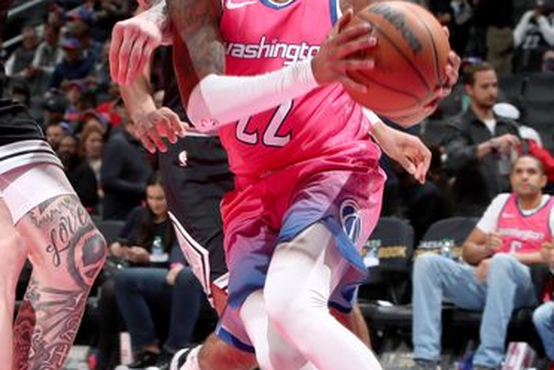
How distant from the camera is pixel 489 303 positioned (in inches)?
380

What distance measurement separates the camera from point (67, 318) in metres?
4.08

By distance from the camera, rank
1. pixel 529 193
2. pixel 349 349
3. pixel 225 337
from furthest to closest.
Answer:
pixel 529 193 → pixel 225 337 → pixel 349 349

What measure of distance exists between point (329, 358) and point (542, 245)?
6.38 m

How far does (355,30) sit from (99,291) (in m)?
8.46

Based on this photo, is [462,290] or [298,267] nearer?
[298,267]

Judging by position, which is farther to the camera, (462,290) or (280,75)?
(462,290)

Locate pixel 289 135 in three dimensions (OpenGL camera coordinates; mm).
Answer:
(32, 127, -4032)

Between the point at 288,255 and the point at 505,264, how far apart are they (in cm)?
605

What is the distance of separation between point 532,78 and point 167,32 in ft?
33.3

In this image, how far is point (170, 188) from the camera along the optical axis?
5.61m

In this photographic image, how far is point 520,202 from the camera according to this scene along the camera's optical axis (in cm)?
994

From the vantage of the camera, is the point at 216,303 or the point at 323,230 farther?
the point at 216,303

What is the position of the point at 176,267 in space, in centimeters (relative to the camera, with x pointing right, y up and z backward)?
(-69, -56, -1077)

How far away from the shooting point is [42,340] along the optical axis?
406cm

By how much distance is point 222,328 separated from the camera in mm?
4215

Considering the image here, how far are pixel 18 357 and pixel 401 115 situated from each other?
4.07 feet

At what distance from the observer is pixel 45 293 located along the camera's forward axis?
160 inches

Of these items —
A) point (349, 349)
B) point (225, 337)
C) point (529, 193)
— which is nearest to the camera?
point (349, 349)

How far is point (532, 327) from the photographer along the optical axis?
32.5 feet

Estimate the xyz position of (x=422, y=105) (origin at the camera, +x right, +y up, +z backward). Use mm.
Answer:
(323, 177, -3509)

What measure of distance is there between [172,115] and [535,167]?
6.18 metres

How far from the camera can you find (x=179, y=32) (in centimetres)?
402
